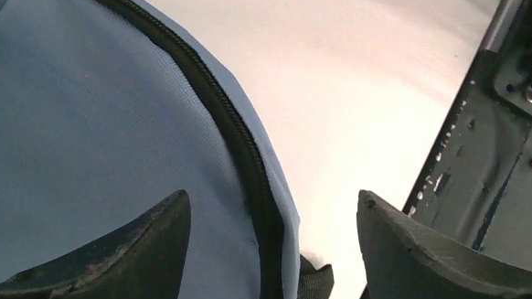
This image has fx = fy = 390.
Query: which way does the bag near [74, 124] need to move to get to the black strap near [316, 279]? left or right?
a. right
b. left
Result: a
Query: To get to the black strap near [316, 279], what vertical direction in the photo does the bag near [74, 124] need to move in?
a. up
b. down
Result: b
